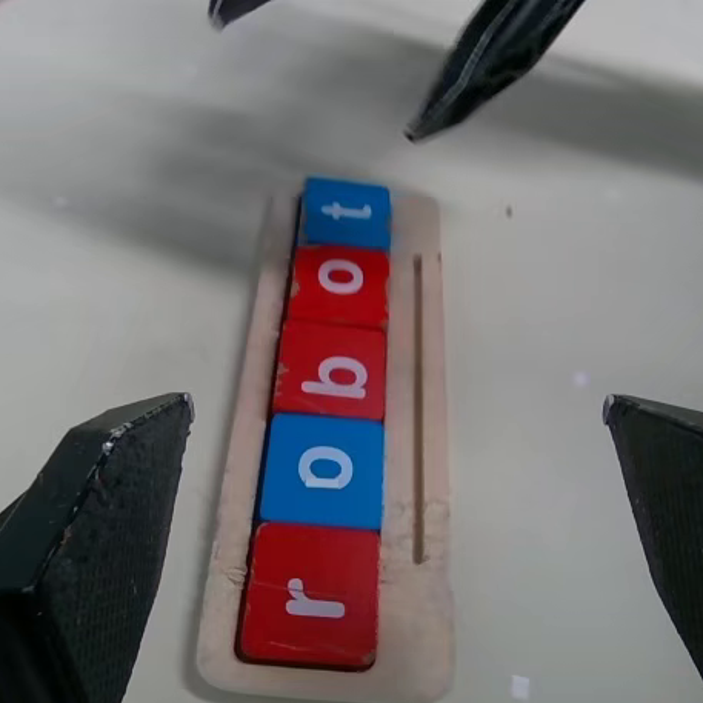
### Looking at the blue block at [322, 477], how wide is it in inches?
1.2in

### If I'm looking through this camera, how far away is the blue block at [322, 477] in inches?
6.1in

